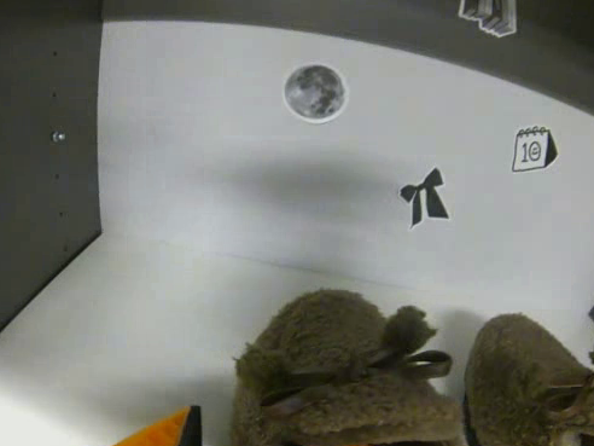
How far does point (x=105, y=88) lie from the point of view of this shot in cm? 24.0
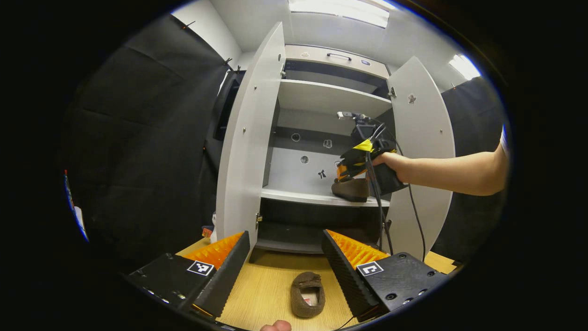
How far does point (x=206, y=252) lie from the point of view of this shot in cm? 8.3
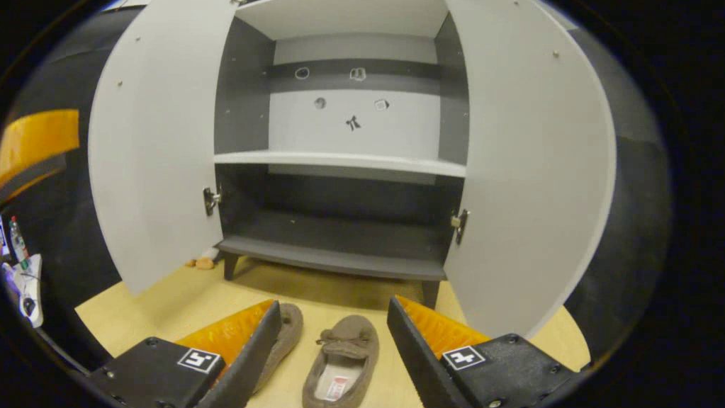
How far does point (x=182, y=193) lie from the point of view of this shot in cm? 29.1
